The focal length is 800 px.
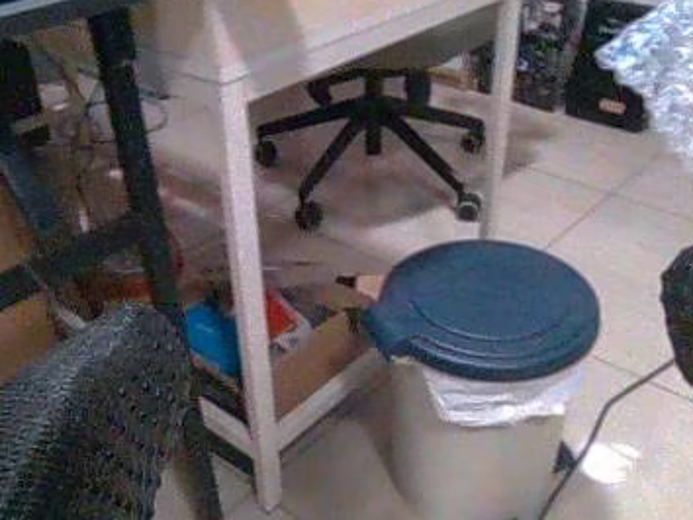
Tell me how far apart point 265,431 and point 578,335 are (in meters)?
0.41

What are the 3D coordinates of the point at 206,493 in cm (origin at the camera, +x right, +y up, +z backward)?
(-17.5, -29.4, -100.0)

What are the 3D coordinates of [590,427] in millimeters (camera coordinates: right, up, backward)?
(381, -262, -1231)

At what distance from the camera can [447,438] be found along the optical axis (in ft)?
3.17

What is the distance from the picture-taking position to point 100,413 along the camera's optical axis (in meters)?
0.08

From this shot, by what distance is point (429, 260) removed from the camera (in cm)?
102.8

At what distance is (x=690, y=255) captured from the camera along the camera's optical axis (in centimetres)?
9.4

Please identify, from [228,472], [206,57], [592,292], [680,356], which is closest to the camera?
[680,356]

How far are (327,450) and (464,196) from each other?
0.72 meters

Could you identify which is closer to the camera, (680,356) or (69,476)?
(69,476)

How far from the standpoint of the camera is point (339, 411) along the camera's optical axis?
4.145 feet

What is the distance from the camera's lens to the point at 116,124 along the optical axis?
0.76 metres

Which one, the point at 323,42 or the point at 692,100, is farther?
the point at 323,42

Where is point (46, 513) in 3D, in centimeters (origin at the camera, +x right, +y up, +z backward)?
(-2.5, -2.1, -6.5)

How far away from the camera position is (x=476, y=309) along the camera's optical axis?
37.04 inches

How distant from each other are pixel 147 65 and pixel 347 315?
525mm

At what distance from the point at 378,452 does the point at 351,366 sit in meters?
0.14

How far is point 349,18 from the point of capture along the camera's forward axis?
0.89 metres

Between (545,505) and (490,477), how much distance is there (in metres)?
0.16

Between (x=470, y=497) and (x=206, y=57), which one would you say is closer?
(x=206, y=57)

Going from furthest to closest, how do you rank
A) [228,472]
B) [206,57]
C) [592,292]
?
1. [228,472]
2. [592,292]
3. [206,57]

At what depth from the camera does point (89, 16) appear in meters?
0.64

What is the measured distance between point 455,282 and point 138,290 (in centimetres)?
55.2
